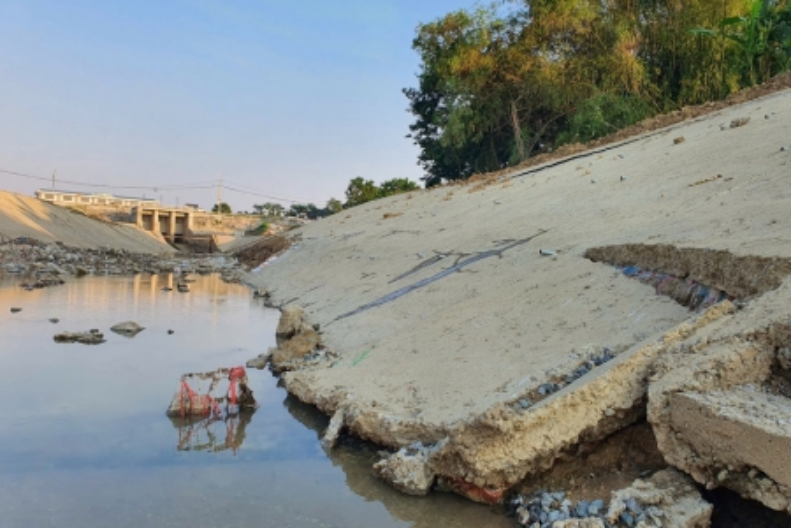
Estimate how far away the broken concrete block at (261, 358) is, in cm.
719.1
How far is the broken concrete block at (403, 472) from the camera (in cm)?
386.9
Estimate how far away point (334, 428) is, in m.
4.652
